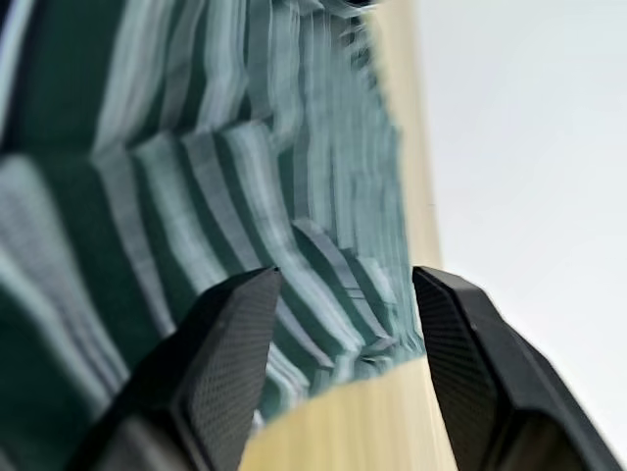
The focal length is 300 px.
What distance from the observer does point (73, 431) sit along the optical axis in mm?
104

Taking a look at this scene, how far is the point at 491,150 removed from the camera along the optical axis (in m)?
0.597

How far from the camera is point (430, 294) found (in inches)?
3.22

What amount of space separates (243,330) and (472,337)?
0.051 m

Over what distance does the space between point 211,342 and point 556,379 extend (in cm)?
6.6

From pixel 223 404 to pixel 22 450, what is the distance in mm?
90

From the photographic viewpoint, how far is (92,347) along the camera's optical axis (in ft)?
0.372

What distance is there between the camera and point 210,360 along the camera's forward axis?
57 millimetres

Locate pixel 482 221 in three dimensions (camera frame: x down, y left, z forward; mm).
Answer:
(-63, -338, 610)

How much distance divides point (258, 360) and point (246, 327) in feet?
0.051

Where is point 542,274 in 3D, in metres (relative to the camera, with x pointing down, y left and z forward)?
(0.042, -0.431, 0.571)

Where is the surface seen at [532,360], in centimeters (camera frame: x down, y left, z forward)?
(2.1, -4.2, 5.7)

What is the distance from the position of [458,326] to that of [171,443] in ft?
0.196

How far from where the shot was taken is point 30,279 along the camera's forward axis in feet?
0.344

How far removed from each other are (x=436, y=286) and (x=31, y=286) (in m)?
0.135

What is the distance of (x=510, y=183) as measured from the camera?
0.587m

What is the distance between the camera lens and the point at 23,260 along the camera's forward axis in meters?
0.104

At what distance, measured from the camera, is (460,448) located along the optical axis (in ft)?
0.219
